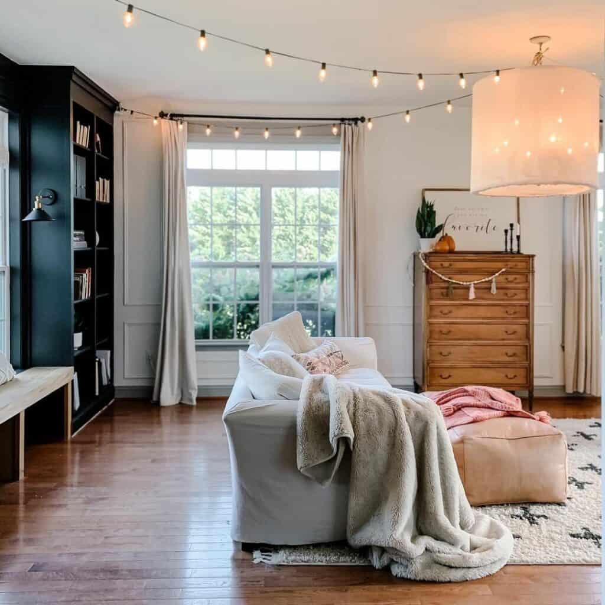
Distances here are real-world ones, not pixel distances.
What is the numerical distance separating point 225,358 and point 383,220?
198 cm

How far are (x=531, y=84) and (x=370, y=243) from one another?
3.18 meters

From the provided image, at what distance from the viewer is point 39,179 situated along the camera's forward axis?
16.4 ft

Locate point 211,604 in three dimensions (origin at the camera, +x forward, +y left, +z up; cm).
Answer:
(262, 34, -115)

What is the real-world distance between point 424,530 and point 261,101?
4.39 m

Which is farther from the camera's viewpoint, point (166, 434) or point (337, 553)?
point (166, 434)

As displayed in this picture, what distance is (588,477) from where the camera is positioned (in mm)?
4145

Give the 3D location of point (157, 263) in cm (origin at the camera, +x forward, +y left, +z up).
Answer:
(639, 134, 36)

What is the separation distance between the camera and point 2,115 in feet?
15.8

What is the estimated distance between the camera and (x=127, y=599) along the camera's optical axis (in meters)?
2.66

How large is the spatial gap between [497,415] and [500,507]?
51cm

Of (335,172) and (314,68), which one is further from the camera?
(335,172)

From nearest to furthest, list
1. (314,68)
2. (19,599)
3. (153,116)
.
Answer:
(19,599)
(314,68)
(153,116)

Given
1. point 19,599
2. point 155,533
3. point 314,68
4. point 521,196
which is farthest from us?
point 314,68

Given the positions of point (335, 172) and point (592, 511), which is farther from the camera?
point (335, 172)

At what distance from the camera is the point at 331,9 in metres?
3.83

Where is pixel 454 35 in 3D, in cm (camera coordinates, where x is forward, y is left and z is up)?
(429, -94, 166)

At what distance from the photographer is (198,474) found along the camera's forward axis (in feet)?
13.9

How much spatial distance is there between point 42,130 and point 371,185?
293 centimetres

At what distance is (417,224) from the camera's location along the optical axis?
6.22 metres

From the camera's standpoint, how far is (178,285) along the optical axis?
20.3 feet

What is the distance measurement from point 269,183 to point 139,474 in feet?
10.5

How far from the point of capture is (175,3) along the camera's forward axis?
147 inches
